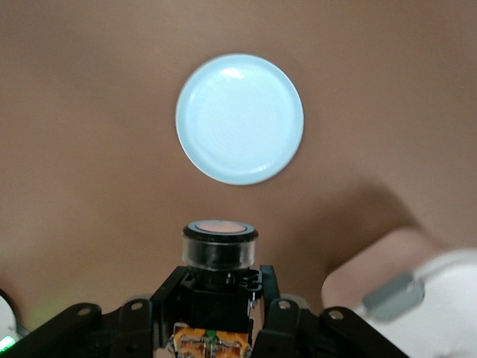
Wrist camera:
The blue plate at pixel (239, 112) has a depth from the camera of 432 mm.
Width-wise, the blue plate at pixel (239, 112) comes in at 190 mm.
